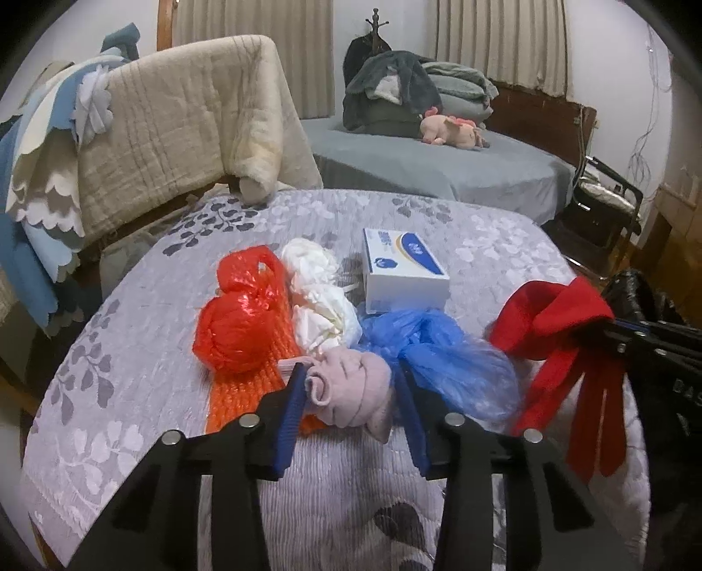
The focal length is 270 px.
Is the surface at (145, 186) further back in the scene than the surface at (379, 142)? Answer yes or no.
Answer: no
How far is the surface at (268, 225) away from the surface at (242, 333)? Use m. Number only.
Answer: 0.218
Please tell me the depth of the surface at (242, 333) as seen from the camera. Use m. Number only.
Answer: 0.140
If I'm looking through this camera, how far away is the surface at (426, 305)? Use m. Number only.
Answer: 0.177
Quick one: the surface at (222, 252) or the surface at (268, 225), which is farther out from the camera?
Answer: surface at (268, 225)
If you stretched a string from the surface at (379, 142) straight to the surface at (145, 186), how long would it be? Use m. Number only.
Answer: 0.888
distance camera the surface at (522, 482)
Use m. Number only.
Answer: 0.049
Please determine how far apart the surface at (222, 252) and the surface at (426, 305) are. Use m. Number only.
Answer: 0.228
